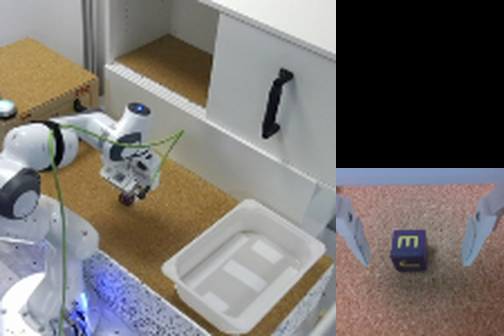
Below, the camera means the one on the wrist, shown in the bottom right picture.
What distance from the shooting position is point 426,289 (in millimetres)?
227

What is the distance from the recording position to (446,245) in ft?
0.830

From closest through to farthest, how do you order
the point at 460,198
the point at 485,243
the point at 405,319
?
the point at 405,319, the point at 485,243, the point at 460,198

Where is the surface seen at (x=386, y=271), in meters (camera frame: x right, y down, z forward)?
(-0.040, 0.022, 0.243)

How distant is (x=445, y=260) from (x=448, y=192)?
107 millimetres

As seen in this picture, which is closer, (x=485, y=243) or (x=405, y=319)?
(x=405, y=319)

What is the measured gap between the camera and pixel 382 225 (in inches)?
10.93

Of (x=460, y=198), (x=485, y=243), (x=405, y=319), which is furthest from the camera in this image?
(x=460, y=198)

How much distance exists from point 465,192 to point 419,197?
0.064 m

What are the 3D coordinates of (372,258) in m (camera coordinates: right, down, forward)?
(-0.059, 0.008, 0.253)

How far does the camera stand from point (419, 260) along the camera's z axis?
21.9 cm

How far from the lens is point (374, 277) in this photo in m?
0.241

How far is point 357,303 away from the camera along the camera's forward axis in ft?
0.746

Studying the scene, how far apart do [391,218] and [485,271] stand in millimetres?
138

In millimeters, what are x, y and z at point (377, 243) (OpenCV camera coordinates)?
(-56, -12, 264)

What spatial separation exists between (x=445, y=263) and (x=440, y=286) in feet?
0.097

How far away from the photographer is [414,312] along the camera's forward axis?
21.6 cm

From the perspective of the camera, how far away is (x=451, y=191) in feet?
0.973

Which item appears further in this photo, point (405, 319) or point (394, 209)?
point (394, 209)

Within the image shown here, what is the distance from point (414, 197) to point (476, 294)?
16.0 cm

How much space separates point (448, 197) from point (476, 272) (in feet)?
0.388

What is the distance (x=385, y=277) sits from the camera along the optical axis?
0.240 meters

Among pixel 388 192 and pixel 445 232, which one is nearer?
pixel 445 232
